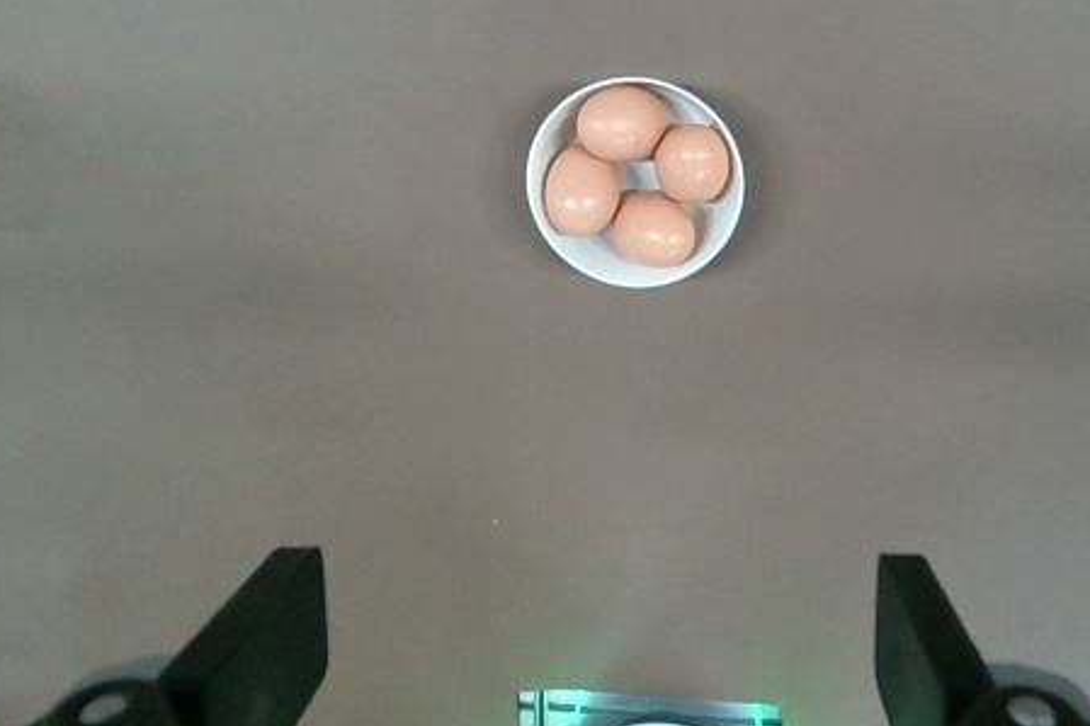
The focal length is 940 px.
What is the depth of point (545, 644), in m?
0.680
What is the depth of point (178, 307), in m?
0.611
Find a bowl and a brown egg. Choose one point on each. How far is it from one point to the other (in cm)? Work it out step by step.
Bowl: at (598, 258), depth ~ 54.0 cm
Brown egg: at (620, 117), depth ~ 50.3 cm
Gap in the image plane ~ 7.8 cm
Depth gap = 54.0 - 50.3 = 3.7 cm
Distance = sqrt(gap in the image plane**2 + depth gap**2) = sqrt(7.8**2 + 3.7**2) = 8.6 cm
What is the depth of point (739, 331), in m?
0.592
